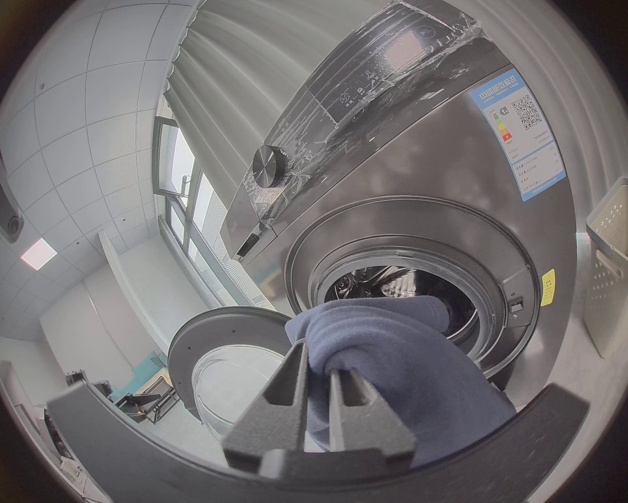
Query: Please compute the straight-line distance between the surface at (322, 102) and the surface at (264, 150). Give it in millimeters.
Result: 97 mm.
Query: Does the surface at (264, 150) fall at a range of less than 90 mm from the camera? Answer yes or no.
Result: No.
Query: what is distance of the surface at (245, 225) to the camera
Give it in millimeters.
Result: 317 mm.
